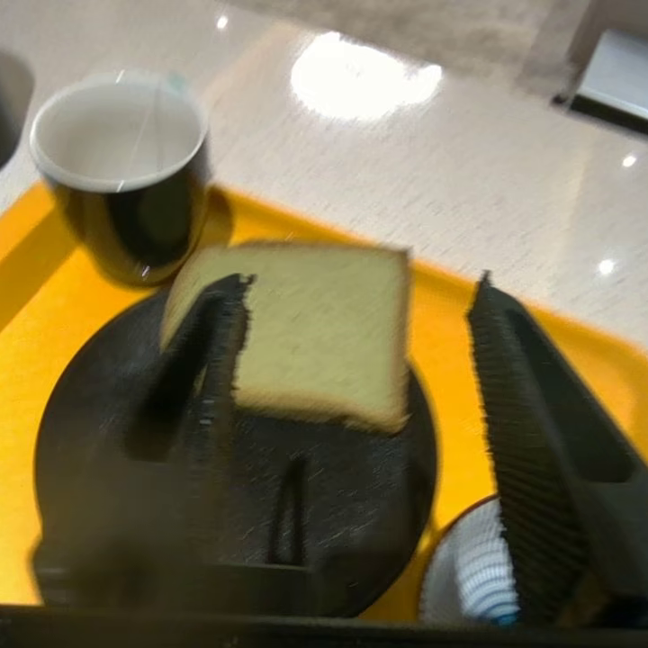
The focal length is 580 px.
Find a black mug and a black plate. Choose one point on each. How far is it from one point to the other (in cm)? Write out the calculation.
Black mug: pixel (118, 131), depth ≈ 34.2 cm
Black plate: pixel (334, 482), depth ≈ 29.6 cm
Difference in the image plane ≈ 23.1 cm
Depth difference = 34.2 - 29.6 = 4.6 cm
Straight-line distance = √(difference in the image plane² + depth difference²) = √(23.1² + 4.6²) = 23.6 cm
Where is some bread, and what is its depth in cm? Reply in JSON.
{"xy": [322, 370], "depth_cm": 31.2}
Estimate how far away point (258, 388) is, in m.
0.308
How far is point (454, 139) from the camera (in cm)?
47.1
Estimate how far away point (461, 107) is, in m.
0.495
